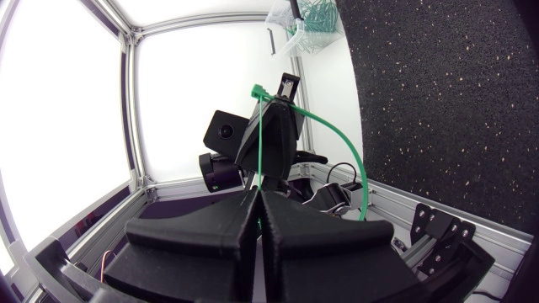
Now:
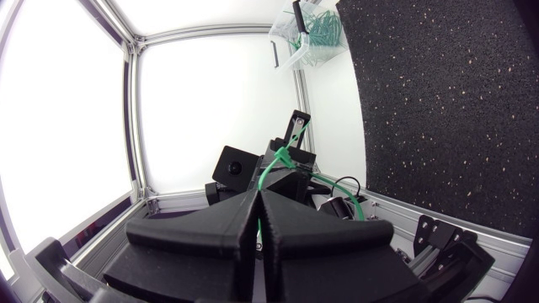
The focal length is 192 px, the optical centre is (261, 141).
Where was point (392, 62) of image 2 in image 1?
[389, 48]
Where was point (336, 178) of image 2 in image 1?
[332, 165]
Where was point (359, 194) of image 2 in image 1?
[355, 180]
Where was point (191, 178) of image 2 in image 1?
[190, 165]
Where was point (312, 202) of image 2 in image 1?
[309, 187]
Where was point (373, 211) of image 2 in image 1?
[370, 198]
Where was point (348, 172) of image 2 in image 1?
[344, 158]
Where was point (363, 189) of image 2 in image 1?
[359, 176]
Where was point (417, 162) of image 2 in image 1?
[414, 148]
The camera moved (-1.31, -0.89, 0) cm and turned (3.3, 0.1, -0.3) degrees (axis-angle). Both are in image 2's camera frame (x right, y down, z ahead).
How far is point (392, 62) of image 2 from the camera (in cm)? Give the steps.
Same point in image 1: (389, 48)
Lens distortion: too large to triangulate
Depth ≈ 33.8 cm
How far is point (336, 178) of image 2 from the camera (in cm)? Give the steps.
Same point in image 1: (332, 165)
Lens distortion: small
Corrected for the turn = (332, 165) rotated by (-3.3, -0.1, 0.3) degrees = (332, 177)
Parallax in x = 332 - 336 = -4 px, too small to triangulate
Depth ≈ 67.1 cm
